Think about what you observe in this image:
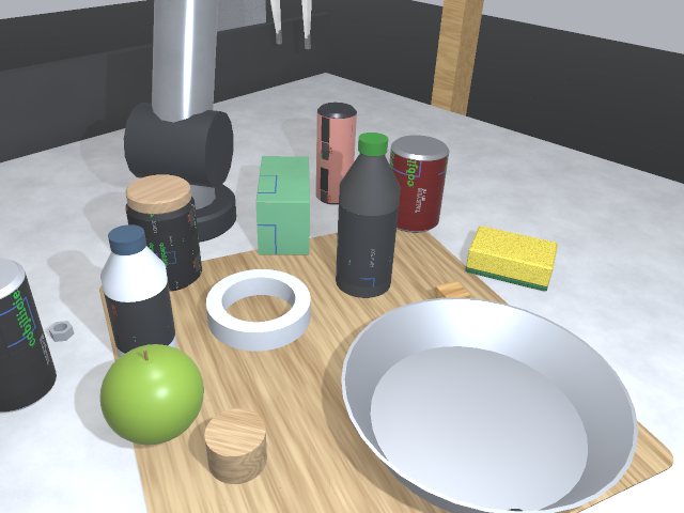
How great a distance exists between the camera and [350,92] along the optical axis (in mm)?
1270

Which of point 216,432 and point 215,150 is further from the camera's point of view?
point 215,150

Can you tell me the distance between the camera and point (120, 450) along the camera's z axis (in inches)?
19.16

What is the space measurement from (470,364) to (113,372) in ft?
1.060

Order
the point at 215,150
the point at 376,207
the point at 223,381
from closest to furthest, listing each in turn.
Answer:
1. the point at 223,381
2. the point at 376,207
3. the point at 215,150

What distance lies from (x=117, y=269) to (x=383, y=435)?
0.877 ft

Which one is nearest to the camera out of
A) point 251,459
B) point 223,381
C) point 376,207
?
point 251,459

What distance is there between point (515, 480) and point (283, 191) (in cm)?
40.8

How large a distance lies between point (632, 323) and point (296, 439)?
39.3cm

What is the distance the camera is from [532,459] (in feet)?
1.602

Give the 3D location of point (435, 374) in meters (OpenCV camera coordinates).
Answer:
(0.088, 0.112, 0.565)

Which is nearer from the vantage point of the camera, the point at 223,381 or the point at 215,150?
the point at 223,381

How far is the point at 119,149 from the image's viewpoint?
982 mm

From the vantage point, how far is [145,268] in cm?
51.9

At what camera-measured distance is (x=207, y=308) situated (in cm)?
60.3

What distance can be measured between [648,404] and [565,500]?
0.545ft

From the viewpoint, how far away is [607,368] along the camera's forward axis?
52.3 cm

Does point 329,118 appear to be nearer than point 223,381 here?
No

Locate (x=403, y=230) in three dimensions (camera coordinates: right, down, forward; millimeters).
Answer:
(81, -34, 787)

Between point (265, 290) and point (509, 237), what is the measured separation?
0.300 meters

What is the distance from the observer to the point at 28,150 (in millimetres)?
946

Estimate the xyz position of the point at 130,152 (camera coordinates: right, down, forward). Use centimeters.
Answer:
(-24.9, -12.3, 70.4)

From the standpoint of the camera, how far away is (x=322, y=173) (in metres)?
0.826
